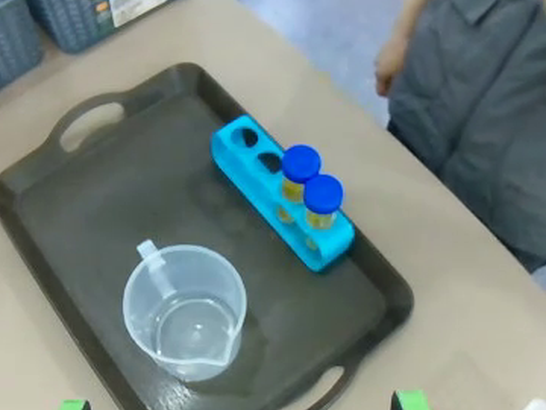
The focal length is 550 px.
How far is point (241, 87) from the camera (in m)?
0.646
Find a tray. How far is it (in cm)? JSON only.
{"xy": [76, 210], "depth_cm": 58.0}
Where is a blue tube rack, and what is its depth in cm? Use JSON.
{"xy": [244, 151], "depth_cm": 53.9}
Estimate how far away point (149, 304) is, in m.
0.478
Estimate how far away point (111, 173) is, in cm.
59.7
